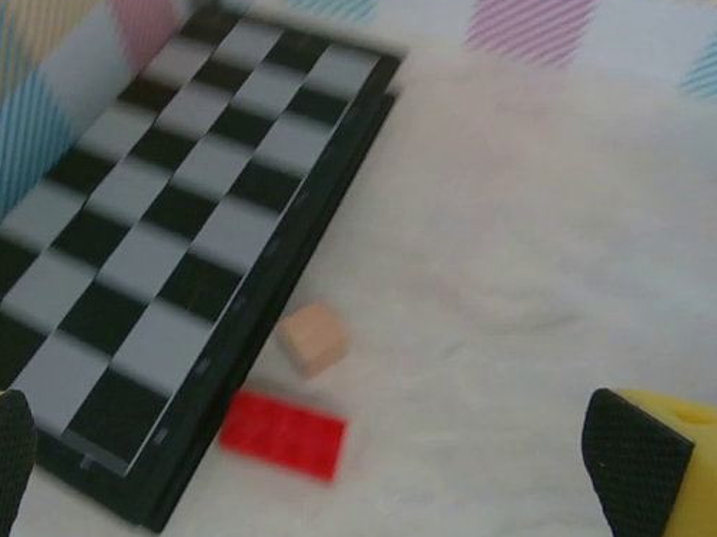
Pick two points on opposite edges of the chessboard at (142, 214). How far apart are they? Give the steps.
Real span ≈ 18.0 cm
Edges: (58, 162), (284, 302)
Span in pixels = √((284 − 58)² + (302 − 162)²) = 266 px
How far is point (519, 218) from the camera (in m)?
0.39
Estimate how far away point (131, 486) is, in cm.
26.1
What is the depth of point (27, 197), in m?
0.36
